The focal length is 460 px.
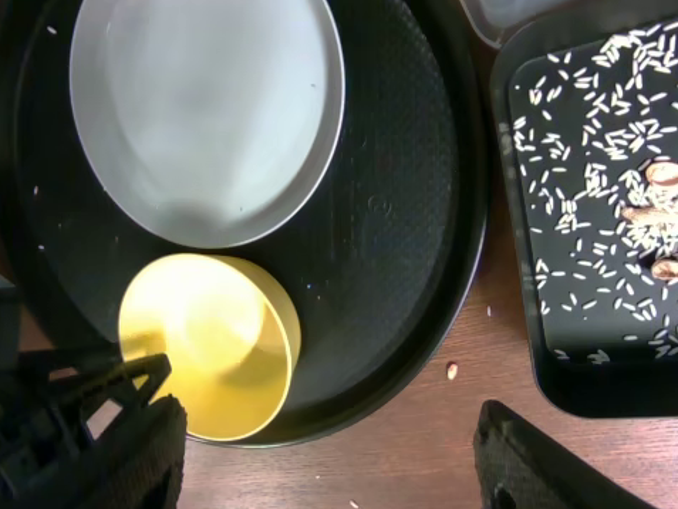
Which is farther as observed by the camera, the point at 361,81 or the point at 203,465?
the point at 203,465

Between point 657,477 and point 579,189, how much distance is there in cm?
17.0

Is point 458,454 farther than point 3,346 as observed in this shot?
Yes

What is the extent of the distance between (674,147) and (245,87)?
230 millimetres

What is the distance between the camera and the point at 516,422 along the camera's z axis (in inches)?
3.14

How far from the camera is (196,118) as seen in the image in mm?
293

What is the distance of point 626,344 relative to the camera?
250 mm

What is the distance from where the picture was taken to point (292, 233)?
293 millimetres

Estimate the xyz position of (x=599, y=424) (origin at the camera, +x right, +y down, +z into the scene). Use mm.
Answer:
(149, 97, 266)

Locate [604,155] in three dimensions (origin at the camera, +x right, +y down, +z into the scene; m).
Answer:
(0.133, -0.049, 0.233)

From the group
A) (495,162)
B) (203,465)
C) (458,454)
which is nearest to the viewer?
(495,162)

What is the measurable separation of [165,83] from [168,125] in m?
0.03

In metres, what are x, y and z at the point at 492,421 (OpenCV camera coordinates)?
(0.029, 0.031, 0.087)

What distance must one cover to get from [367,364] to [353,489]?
10.0 cm

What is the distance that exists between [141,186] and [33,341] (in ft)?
0.64

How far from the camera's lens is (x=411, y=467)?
0.31 metres

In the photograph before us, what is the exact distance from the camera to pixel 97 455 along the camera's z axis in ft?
0.22

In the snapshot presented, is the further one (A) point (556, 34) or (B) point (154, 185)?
(B) point (154, 185)

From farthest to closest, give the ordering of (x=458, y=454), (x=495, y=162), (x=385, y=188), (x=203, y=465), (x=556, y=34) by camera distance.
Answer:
1. (x=203, y=465)
2. (x=458, y=454)
3. (x=385, y=188)
4. (x=495, y=162)
5. (x=556, y=34)

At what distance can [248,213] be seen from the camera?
0.30 meters

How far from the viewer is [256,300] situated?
0.30 meters

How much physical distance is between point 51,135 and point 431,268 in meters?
0.29

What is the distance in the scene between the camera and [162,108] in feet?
0.98
